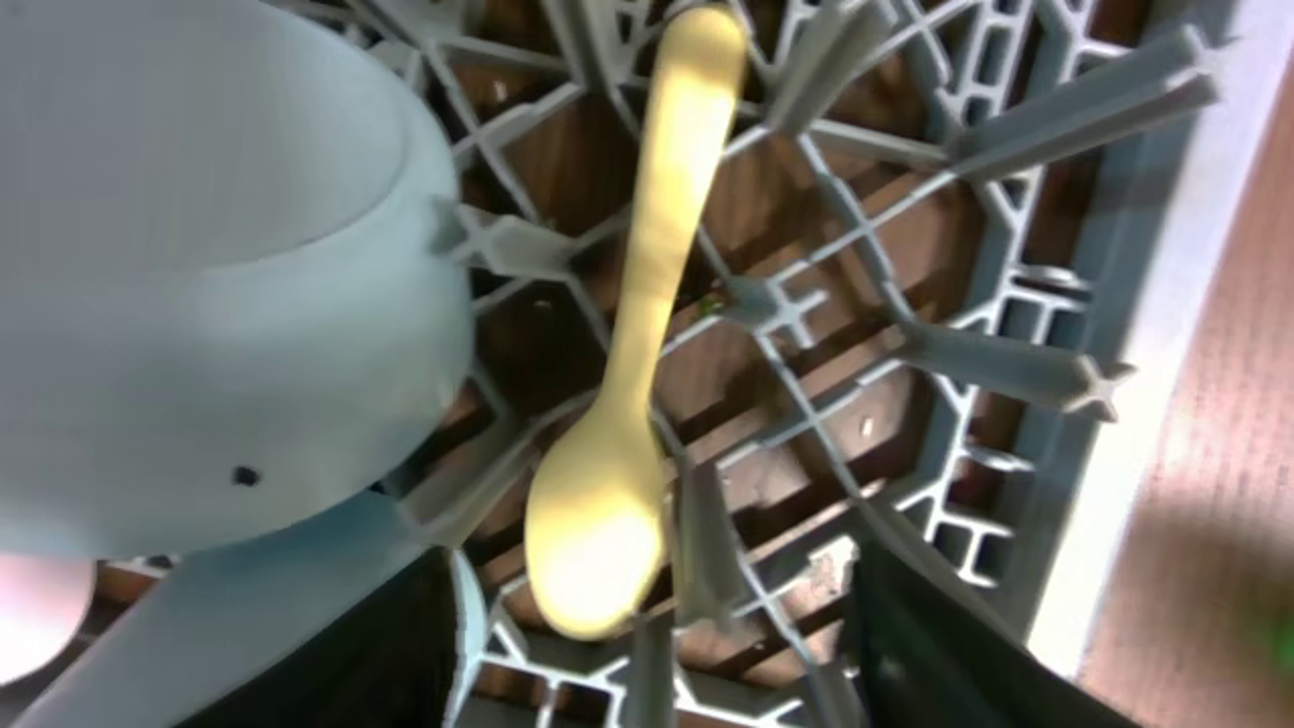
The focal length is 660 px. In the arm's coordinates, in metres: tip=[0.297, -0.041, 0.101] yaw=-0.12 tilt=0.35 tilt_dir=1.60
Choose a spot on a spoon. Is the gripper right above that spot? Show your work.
Spoon: at (595, 508)
Going straight down, the gripper lands at: (659, 470)
Offset right in the image ≈ -0.016 m
Offset up in the image ≈ -0.008 m
Image right, in the arm's axes = (cos(yaw), sin(yaw)) = (cos(-0.12), sin(-0.12)) = (0.993, -0.120)
Image up, in the arm's axes = (-sin(yaw), cos(yaw)) = (0.120, 0.993)
Move = offset right × image right + offset up × image up = -0.016 × (0.993, -0.120) + (-0.008) × (0.120, 0.993) = (-0.017, -0.006) m
Target = tip + move = (0.297, -0.041) + (-0.017, -0.006) = (0.280, -0.047) m
Distance to move = √((-0.017)² + (-0.006)²) = 0.018 m
Lined up (within 0.02 m)? 0.018 < 0.02, so yes
